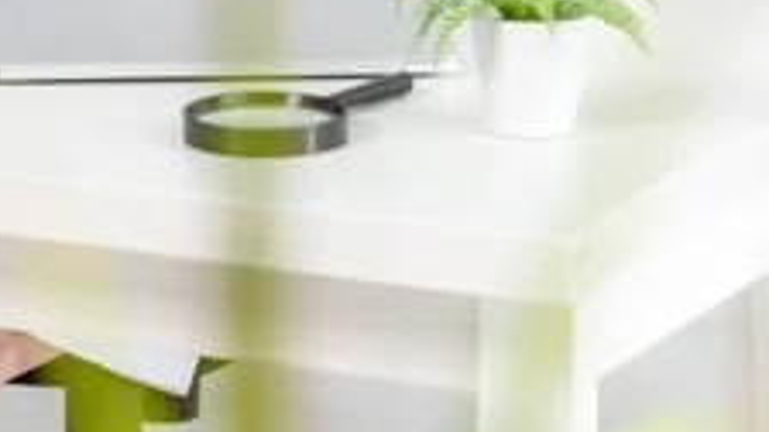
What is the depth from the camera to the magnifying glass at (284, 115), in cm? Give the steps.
Edge pixels: (182, 114), (412, 89)
Actual size parallel to the image plane ~ 9.8 cm
Size in pixels = sqrt((412 - 182)**2 + (114 - 89)**2) = 231 px
Focal length ~ 5180 px
Distance = focal length * actual size / size in pixels = 5180 * 9.8 / 231 = 219.8 cm
